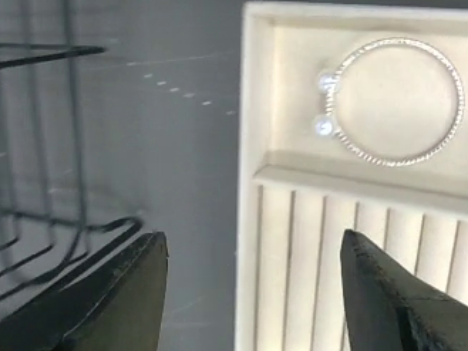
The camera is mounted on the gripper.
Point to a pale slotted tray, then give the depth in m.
(266,260), 0.284 meters
